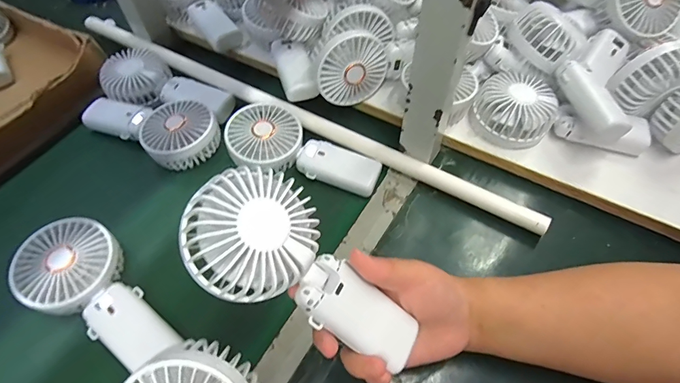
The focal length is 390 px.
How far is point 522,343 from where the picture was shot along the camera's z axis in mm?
304

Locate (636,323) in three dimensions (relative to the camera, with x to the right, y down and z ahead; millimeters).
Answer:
(222, 99, 296)

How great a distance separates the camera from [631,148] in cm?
43.7

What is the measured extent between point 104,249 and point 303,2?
0.344m

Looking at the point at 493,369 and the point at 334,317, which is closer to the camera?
the point at 334,317

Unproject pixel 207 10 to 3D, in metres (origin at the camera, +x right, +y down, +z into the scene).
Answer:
(-0.187, -0.256, 0.557)

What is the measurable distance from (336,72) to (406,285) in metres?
0.267

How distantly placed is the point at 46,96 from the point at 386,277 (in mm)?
481

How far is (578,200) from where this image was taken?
429 mm

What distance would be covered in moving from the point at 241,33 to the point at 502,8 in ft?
1.113

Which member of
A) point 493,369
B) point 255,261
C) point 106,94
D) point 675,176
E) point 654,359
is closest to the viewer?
point 255,261

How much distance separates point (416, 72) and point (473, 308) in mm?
209

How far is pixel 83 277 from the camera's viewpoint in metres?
0.363

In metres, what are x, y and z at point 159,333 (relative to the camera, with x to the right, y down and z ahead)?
(-0.162, 0.128, 0.352)

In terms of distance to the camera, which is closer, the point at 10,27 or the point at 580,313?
the point at 580,313

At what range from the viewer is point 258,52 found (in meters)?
0.557

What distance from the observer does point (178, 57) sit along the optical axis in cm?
54.5

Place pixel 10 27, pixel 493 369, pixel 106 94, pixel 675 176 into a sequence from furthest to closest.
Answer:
pixel 10 27 > pixel 106 94 > pixel 675 176 > pixel 493 369

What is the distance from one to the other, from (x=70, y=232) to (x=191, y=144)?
0.485 feet

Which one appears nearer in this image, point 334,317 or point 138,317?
point 334,317

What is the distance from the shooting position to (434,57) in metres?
0.339

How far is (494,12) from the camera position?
47.2 cm

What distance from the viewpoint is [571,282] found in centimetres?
31.9
